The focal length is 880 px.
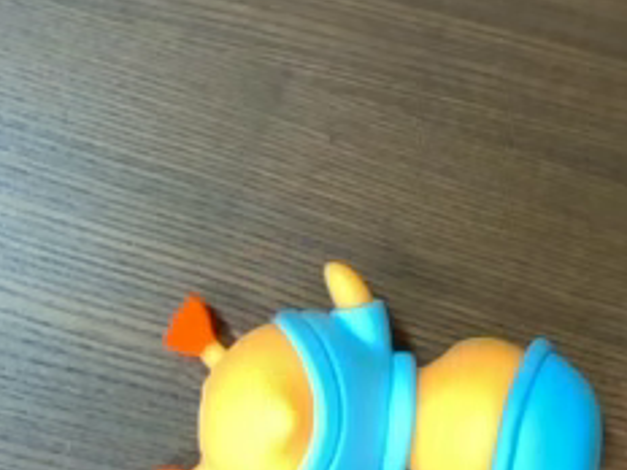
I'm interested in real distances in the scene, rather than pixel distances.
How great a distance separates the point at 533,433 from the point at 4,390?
0.149 m

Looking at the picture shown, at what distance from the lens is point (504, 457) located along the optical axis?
0.684ft

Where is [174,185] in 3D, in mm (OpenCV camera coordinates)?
(-41, -15, 274)

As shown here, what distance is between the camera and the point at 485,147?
27.8 cm

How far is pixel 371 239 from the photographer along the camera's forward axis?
27.1 cm

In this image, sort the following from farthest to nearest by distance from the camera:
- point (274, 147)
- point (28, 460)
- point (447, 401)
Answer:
point (274, 147), point (28, 460), point (447, 401)

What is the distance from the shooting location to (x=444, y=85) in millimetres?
282

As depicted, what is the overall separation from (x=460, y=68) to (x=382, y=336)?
3.90 inches

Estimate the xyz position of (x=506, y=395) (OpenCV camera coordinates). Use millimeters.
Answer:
(48, 40, 215)

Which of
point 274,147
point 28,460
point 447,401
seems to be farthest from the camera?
point 274,147

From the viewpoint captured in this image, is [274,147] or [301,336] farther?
[274,147]

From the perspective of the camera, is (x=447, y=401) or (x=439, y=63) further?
(x=439, y=63)

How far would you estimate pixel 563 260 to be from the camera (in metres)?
0.271

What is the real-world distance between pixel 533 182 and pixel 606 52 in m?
0.054

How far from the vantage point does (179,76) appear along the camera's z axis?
0.281 m

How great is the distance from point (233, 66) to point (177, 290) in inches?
2.88

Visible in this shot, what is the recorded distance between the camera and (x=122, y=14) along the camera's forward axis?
0.936 ft

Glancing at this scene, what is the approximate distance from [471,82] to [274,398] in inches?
5.01

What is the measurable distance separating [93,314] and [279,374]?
74 millimetres

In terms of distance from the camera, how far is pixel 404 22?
0.286 meters

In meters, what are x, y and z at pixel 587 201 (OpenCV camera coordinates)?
(0.089, -0.011, 0.275)

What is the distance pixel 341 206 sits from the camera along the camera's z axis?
27.3cm
